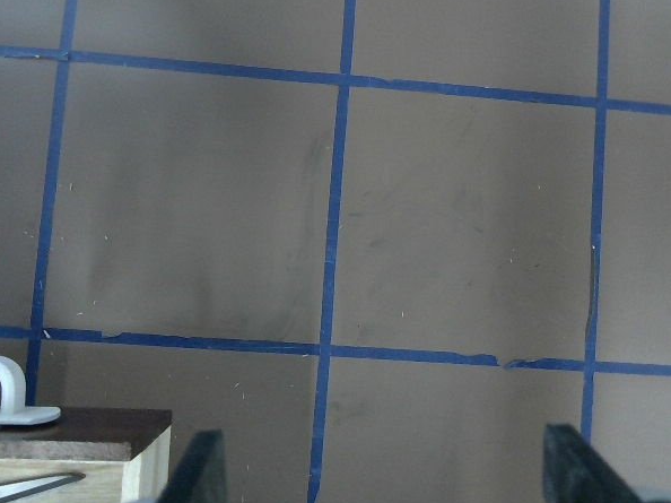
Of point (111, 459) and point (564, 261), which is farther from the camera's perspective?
point (564, 261)

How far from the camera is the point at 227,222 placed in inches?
17.85

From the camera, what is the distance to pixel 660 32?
18.84 inches

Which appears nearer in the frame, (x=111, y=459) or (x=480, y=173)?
(x=111, y=459)

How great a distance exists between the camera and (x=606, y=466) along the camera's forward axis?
0.121 meters

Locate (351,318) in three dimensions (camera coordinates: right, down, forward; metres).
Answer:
(0.014, 0.058, 0.457)

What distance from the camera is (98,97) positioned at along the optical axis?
450mm

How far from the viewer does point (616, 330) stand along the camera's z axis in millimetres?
470

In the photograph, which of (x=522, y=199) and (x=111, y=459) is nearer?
(x=111, y=459)

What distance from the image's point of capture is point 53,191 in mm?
446

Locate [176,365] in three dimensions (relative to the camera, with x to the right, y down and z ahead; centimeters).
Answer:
(-13.5, 9.7, 44.8)

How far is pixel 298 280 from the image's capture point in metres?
0.456

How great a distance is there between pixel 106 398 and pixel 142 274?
109mm

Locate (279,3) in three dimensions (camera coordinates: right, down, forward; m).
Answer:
(-0.049, -0.218, 0.460)

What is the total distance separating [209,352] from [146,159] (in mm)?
173

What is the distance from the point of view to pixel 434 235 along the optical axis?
463 millimetres

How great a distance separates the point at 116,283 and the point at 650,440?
1.611ft

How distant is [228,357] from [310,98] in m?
0.235

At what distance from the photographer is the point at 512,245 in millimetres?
467

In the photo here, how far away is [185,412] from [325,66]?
32.3cm

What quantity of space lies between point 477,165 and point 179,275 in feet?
0.913
